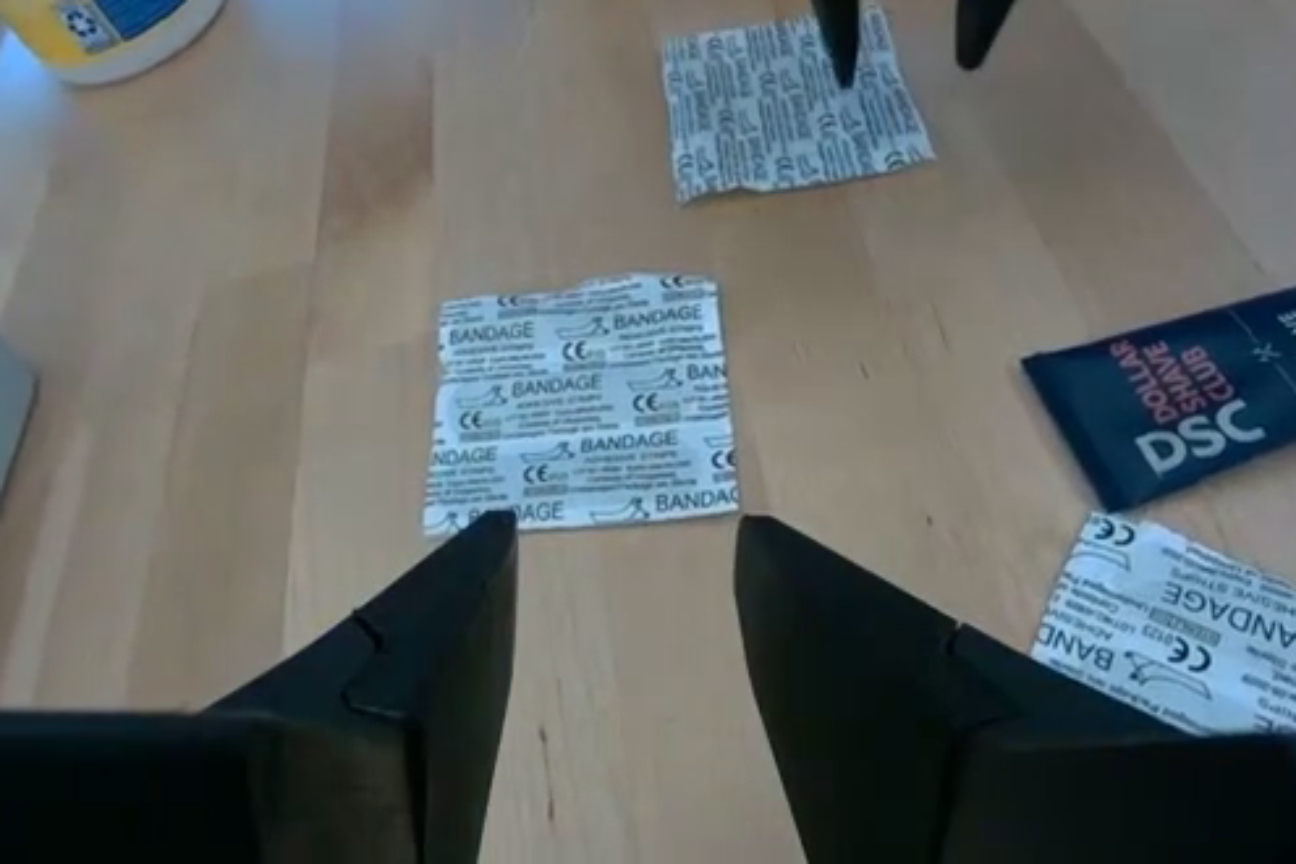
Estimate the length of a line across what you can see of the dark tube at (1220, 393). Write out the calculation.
Actual span ~ 3.8 cm
Edges: (1199, 314), (1238, 461)
Apparent span = sqrt((1238 - 1199)**2 + (461 - 314)**2) = 152 px
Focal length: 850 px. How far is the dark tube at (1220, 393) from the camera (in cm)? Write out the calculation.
Depth = focal length * actual span / apparent span = 850 * 3.8 / 152 = 21.2 cm
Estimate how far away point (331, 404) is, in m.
0.28
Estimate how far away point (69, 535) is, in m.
0.28
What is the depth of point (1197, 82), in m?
0.26
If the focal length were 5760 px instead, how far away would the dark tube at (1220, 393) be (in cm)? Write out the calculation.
Depth = focal length * actual span / apparent span = 5760 * 3.8 / 152 = 144.0 cm
